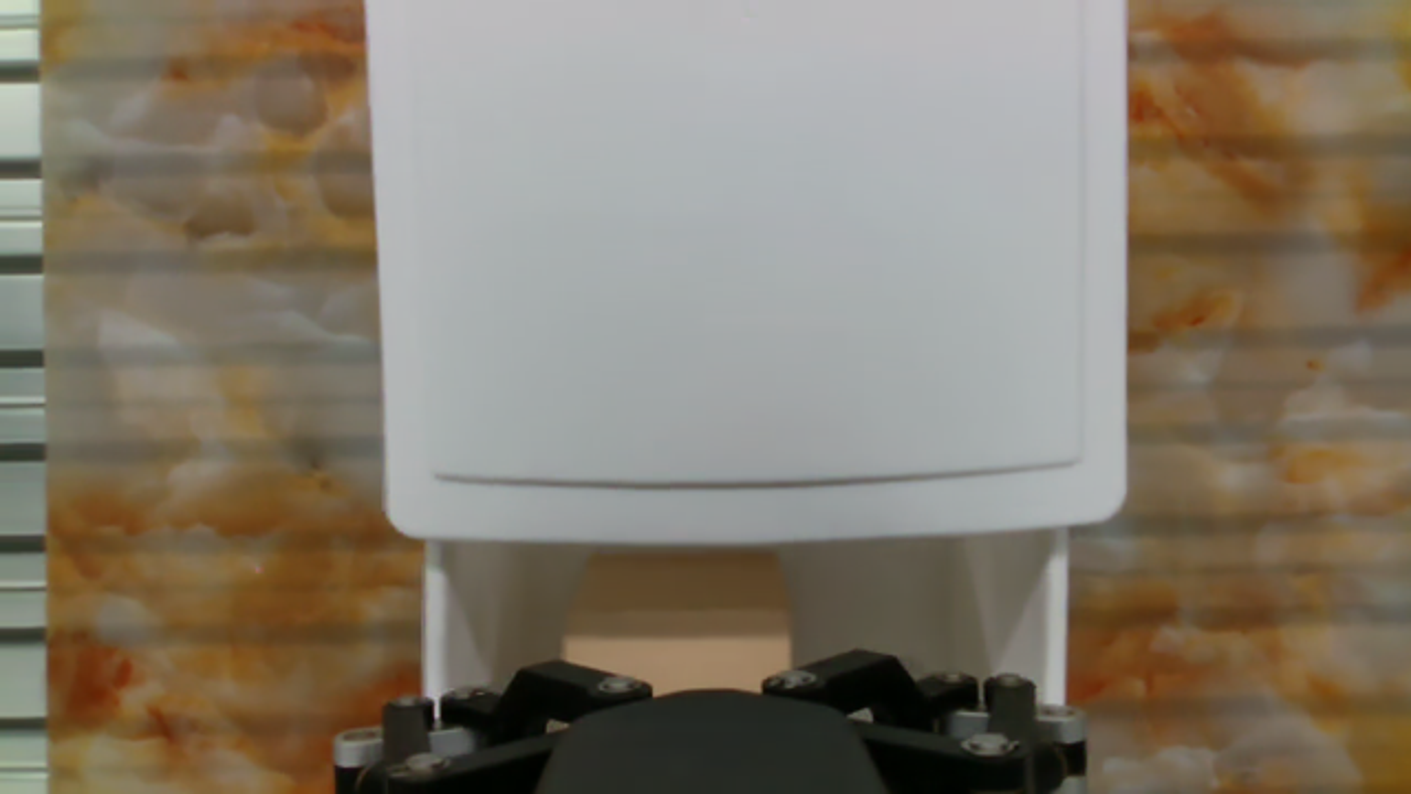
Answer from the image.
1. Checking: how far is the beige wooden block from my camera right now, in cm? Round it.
27
